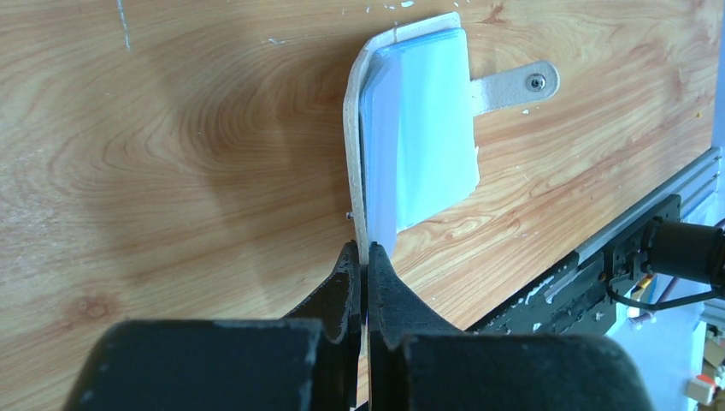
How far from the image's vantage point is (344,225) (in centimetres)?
19.1

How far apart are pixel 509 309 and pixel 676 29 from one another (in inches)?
15.30

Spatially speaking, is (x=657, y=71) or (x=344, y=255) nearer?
(x=344, y=255)

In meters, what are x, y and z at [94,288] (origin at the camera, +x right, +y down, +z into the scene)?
(-0.099, 0.029, 0.132)

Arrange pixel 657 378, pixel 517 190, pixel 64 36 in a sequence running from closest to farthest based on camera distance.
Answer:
pixel 64 36
pixel 517 190
pixel 657 378

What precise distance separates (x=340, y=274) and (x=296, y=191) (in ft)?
0.244

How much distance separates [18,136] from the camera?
4.52 inches

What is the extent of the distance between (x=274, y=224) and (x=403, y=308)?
0.099 metres

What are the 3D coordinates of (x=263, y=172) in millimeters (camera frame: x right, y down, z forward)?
(-46, -16, 162)

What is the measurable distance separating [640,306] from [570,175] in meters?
0.169

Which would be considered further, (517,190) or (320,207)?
(517,190)

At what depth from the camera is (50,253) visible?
0.123 metres

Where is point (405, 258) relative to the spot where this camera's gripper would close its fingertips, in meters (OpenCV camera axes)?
(0.023, 0.011, 0.069)

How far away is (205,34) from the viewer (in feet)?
0.463

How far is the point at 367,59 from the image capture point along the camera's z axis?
15.7cm

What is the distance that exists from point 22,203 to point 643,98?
1.637 ft

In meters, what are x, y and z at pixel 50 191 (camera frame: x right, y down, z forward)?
(-0.106, -0.006, 0.121)

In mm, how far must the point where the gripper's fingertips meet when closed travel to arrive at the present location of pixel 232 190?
62

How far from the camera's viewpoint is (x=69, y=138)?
4.80 inches

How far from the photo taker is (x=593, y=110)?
32.8cm

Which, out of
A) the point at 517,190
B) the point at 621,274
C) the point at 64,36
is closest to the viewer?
the point at 64,36

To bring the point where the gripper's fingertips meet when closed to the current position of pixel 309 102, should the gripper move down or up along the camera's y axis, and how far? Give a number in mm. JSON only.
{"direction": "up", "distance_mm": 67}

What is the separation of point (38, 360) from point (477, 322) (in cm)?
24.5

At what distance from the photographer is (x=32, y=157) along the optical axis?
0.117m

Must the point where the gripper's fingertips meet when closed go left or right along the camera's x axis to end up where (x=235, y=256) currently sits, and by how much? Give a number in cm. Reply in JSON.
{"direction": "left", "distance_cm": 5.7}

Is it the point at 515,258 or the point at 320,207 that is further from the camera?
the point at 515,258

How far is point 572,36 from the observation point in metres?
0.291
